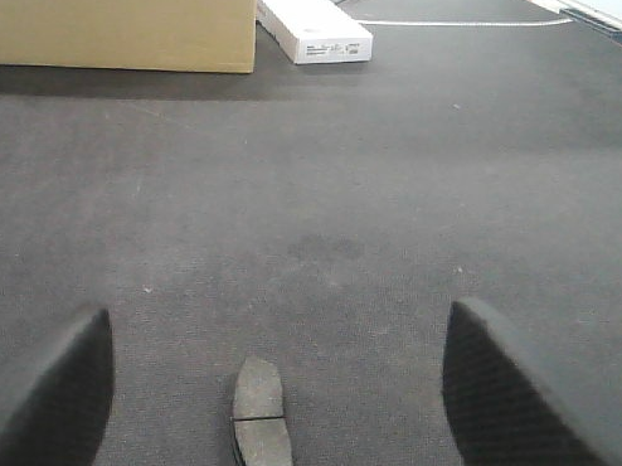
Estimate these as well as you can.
**Which is nearer to us in this shot, the spot at (118, 329) or the spot at (440, 158)?**
The spot at (118, 329).

**Is the camera closer to the spot at (487, 425) than to the spot at (348, 285)? Reply YES or NO.**
YES.

**Tell me the distance between the spot at (440, 158) and the spot at (487, 425).**
0.686 m.

